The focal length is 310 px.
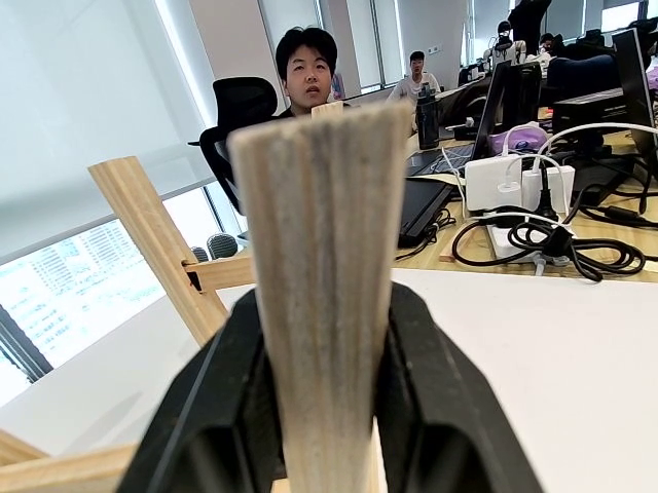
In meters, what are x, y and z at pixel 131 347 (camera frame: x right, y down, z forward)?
(-0.277, 0.117, 0.440)

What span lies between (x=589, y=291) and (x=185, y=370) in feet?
1.313

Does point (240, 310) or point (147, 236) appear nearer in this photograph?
point (240, 310)

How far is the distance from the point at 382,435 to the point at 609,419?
0.242 metres

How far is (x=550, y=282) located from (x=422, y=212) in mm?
268

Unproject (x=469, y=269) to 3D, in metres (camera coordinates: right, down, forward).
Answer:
(0.191, 0.007, 0.424)

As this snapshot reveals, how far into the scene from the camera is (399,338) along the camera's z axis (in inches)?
2.52

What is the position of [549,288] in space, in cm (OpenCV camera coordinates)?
(24.4, 2.6, 34.5)

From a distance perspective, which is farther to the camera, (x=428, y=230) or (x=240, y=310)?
(x=428, y=230)

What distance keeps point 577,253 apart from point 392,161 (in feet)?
1.365

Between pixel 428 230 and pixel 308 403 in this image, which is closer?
pixel 308 403

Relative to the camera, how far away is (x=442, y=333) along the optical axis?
0.065 metres

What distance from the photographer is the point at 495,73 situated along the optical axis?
2.333 ft

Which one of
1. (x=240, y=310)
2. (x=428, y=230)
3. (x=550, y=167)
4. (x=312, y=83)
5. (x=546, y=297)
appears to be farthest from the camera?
(x=312, y=83)

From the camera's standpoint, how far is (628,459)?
0.189 m

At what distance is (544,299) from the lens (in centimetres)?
33.1

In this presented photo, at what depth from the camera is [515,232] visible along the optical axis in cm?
38.4

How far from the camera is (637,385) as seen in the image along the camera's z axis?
229mm

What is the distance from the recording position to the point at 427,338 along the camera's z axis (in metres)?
0.064

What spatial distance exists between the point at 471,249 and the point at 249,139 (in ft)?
1.544

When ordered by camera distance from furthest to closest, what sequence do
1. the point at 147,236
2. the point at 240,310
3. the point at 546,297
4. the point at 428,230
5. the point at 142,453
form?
the point at 428,230, the point at 546,297, the point at 147,236, the point at 240,310, the point at 142,453

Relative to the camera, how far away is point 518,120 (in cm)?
89.7
